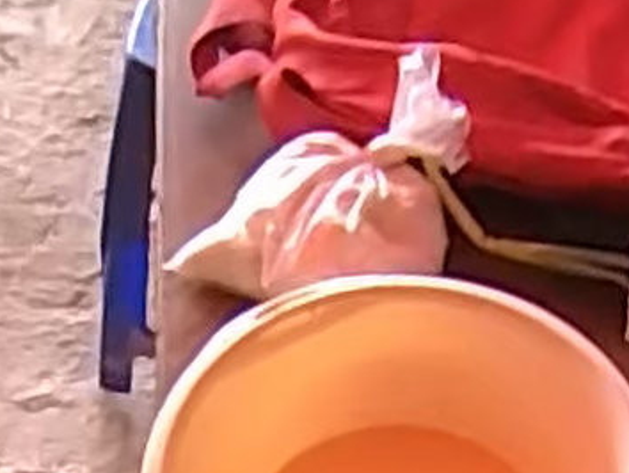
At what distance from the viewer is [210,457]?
2.329 feet

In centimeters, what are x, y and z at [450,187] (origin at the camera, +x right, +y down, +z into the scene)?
(8.4, -3.0, 86.1)

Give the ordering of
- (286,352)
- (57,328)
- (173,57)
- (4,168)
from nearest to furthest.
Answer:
1. (286,352)
2. (173,57)
3. (57,328)
4. (4,168)

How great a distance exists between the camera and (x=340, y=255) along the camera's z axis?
802 mm

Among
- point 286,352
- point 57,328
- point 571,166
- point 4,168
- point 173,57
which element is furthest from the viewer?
point 4,168

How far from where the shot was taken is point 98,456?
67.52 inches

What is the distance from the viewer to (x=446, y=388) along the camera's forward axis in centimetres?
76.3

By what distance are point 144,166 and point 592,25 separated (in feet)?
2.027

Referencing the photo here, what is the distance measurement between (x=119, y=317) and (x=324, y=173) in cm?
84.6

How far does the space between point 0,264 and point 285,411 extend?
1188 millimetres

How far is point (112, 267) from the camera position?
1574 mm

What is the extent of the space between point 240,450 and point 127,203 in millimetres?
812

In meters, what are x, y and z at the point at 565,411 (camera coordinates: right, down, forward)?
(0.136, 0.095, 0.743)

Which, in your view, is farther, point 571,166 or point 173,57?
point 173,57

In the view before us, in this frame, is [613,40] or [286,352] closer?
[286,352]

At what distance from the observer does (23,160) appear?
1.997m

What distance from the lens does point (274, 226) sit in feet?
2.693

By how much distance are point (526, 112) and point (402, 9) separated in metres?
0.195

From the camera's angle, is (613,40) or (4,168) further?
(4,168)

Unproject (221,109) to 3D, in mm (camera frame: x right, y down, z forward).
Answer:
(-61, -85, 947)

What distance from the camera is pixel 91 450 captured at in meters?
1.721

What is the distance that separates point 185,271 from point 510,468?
0.234m

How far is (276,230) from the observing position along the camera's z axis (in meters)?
0.819
